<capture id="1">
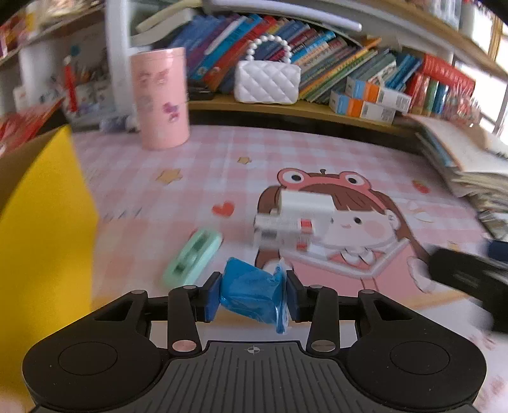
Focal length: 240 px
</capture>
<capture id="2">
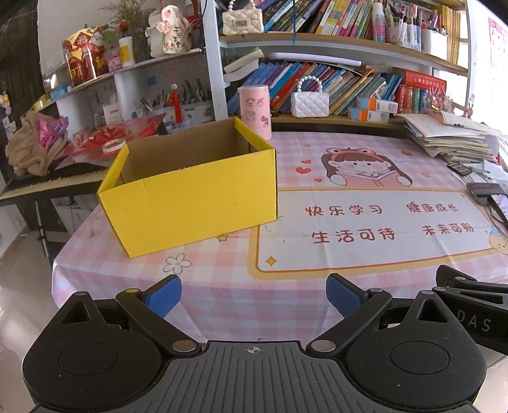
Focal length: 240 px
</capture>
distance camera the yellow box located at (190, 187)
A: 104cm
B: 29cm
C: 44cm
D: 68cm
B
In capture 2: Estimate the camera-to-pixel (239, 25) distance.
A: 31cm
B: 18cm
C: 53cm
C
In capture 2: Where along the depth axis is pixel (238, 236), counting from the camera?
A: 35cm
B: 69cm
A
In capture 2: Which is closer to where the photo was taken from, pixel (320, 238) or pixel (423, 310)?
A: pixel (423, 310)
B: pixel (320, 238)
A
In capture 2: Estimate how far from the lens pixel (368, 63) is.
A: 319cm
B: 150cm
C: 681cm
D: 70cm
D
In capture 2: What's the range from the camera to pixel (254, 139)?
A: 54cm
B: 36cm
B
